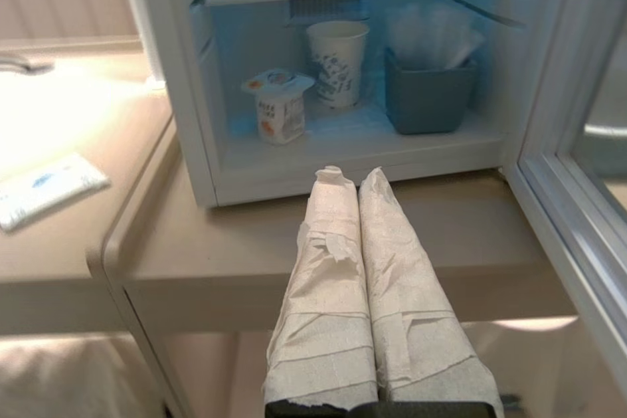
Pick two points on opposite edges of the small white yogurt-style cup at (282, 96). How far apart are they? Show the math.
Physical size ≈ 7.8 cm
Endpoints: (272, 69), (298, 136)
Size in the image = √((298 - 272)² + (136 - 69)²) = 72 px
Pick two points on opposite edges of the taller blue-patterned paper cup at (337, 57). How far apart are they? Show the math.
Physical size ≈ 10.0 cm
Endpoints: (337, 20), (337, 108)
Size in the image = 108 - 20 = 88 px
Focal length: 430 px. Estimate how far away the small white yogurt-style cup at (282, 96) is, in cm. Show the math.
Distance = focal length · physical size / size in the image = 430 · 7.8 / 72 = 46.6 cm
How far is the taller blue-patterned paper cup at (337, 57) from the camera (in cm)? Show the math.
Distance = focal length · physical size / size in the image = 430 · 10.0 / 88 = 48.9 cm
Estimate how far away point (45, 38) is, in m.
0.93
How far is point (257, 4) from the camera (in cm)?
45.3
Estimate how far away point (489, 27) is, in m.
0.46
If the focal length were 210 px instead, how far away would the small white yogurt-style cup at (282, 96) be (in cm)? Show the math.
Distance = focal length · physical size / size in the image = 210 · 7.8 / 72 = 22.8 cm
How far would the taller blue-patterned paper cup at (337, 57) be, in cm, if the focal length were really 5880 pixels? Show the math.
Distance = focal length · physical size / size in the image = 5880 · 10.0 / 88 = 668.2 cm
